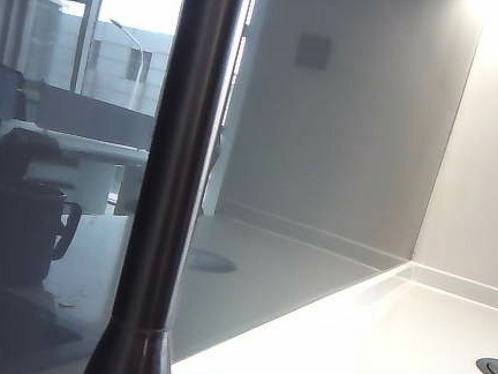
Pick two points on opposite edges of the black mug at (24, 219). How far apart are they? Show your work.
Actual size ~ 5.0 cm
Edge pixels: (8, 286), (34, 183)
Apparent size = sqrt((34 - 8)**2 + (286 - 183)**2) = 106 px
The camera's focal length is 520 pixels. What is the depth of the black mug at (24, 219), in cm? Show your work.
Depth = focal length * actual size / apparent size = 520 * 5.0 / 106 = 24.5 cm
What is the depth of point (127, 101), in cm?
28.7
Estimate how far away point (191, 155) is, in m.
0.199
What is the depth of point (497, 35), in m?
1.294
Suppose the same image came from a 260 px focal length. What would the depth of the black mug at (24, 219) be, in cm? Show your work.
Depth = focal length * actual size / apparent size = 260 * 5.0 / 106 = 12.3 cm
